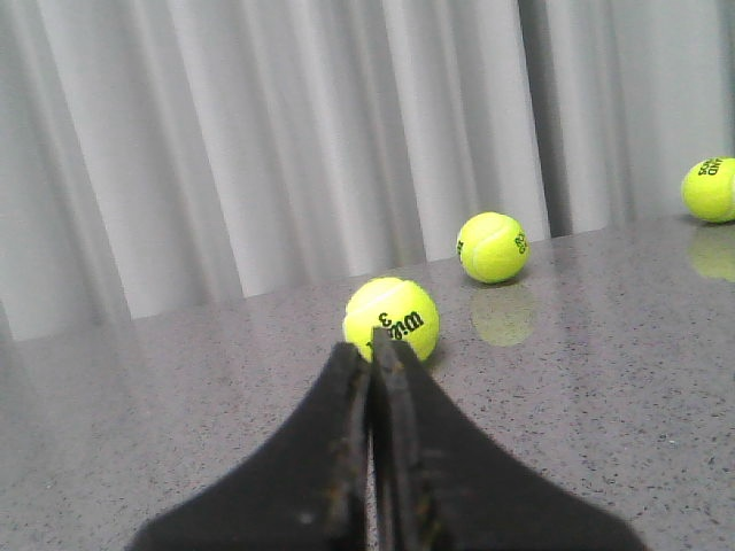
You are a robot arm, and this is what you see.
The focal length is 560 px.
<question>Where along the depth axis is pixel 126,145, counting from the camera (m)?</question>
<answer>Roughly 0.659 meters.</answer>
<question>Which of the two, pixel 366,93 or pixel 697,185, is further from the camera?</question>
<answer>The more distant is pixel 366,93.</answer>
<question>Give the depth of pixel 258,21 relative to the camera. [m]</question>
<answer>Maybe 0.641 meters.</answer>
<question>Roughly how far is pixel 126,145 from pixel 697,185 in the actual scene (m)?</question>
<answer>That's roughly 0.619 meters.</answer>
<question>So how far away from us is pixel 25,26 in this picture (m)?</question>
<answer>Estimated at 0.642 meters.</answer>
